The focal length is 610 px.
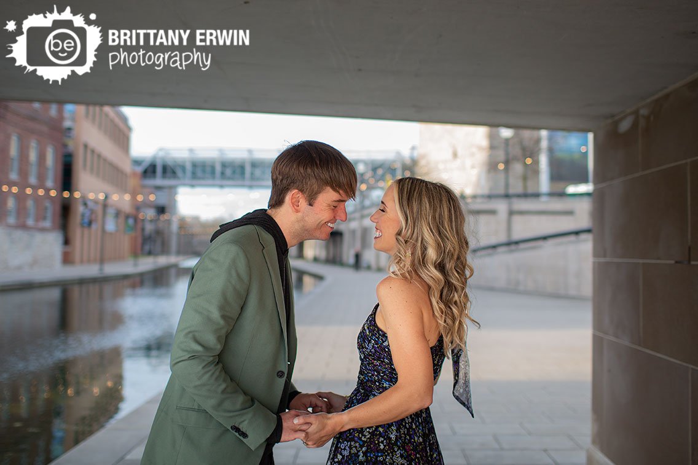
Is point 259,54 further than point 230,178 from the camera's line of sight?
No

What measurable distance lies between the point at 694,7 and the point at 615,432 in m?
3.02

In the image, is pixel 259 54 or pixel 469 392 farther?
pixel 259 54

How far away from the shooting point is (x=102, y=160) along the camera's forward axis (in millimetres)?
48656

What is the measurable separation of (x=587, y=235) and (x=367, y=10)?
20.6 m

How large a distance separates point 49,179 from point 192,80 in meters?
35.7

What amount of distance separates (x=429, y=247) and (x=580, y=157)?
46.6 metres

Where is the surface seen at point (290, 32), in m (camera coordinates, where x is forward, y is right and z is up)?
(3.01, -0.29, 0.99)

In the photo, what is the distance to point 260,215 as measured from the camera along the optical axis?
2.49 m

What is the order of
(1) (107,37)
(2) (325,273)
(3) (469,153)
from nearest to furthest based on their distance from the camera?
(1) (107,37) < (2) (325,273) < (3) (469,153)

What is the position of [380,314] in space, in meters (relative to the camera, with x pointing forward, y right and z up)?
(2.45, 0.13, -0.33)

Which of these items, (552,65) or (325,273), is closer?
(552,65)

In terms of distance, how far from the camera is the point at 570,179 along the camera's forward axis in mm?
46531

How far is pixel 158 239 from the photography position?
79125 mm

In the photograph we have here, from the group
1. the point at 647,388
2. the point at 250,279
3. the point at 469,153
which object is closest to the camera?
the point at 250,279

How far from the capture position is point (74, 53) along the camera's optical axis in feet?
11.4

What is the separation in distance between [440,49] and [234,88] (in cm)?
158

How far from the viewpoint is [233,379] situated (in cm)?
233

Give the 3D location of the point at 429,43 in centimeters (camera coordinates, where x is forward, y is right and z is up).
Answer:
(308, 41, 96)

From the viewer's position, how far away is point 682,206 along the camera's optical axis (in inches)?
139

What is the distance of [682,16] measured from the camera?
2.61m

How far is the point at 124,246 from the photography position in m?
57.7

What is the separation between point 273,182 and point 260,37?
3.12 feet
